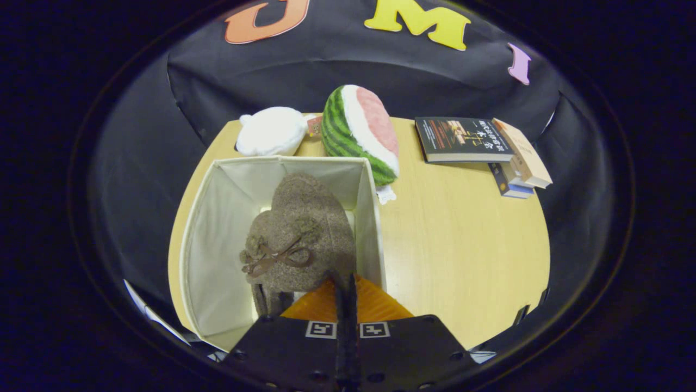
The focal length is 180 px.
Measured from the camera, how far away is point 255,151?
282 millimetres

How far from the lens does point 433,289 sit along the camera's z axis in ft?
0.816

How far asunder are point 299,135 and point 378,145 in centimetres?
17.4

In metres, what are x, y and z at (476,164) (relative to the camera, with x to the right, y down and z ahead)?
(0.373, -0.122, 0.421)

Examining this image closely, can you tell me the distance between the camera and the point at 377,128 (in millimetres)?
282

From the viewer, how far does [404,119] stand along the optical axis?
49.4 cm

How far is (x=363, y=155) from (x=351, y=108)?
4.19 inches

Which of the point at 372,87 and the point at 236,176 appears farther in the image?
the point at 372,87

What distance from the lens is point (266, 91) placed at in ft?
1.476

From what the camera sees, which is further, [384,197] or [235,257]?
[384,197]

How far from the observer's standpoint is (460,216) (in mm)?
335

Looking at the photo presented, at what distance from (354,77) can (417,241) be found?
0.581 metres

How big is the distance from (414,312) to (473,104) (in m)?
0.835

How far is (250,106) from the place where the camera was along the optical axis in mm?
490

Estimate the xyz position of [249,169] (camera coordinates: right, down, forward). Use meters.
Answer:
(-0.132, -0.043, 0.190)

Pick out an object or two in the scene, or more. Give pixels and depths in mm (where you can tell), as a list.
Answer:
- brown fuzzy shoe (283,261)
- round wooden table (462,244): 298 mm
- white plush (272,131): 293 mm
- watermelon-slice plush (358,133): 266 mm
- white fabric storage box (215,244): 164 mm

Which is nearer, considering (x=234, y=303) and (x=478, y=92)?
(x=234, y=303)

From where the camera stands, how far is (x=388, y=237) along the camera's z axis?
0.304 metres
